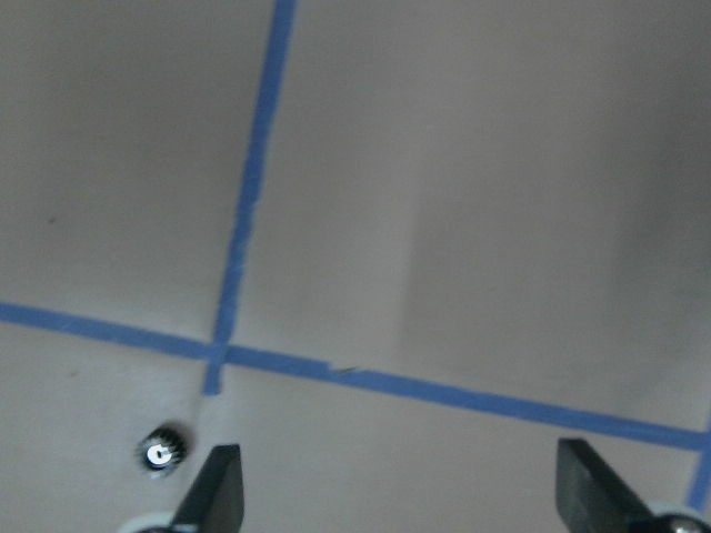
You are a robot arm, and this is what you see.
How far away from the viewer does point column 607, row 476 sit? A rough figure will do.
About 12 centimeters
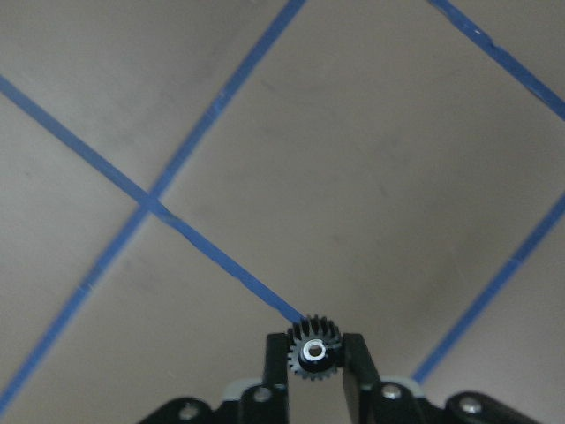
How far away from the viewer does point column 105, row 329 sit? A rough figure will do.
About 32 centimeters
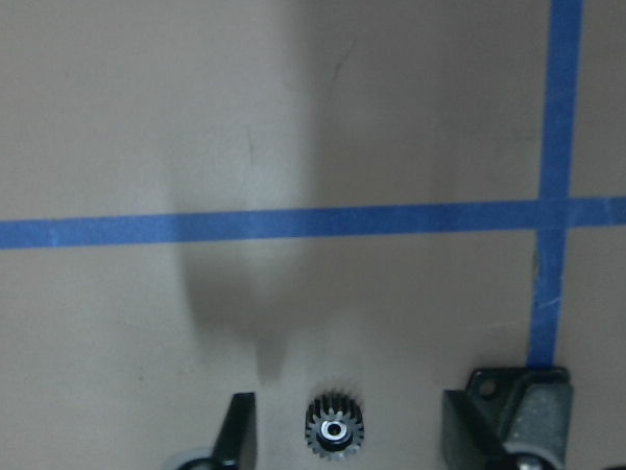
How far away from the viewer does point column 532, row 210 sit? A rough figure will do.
About 16 centimeters
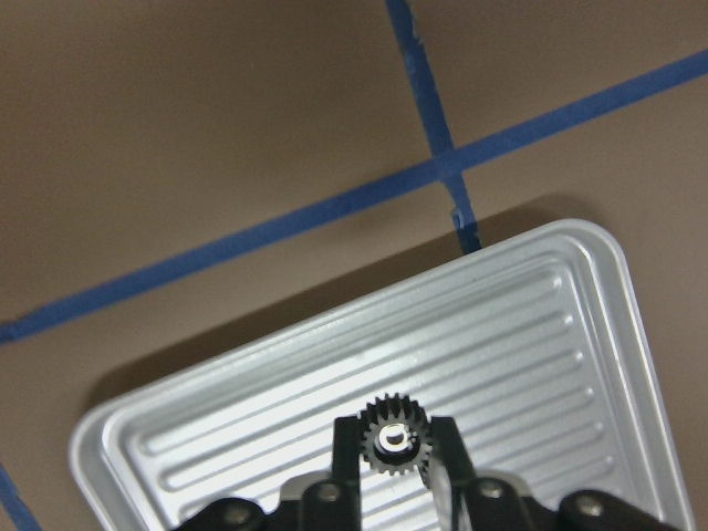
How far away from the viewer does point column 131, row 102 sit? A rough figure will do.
About 21 centimeters
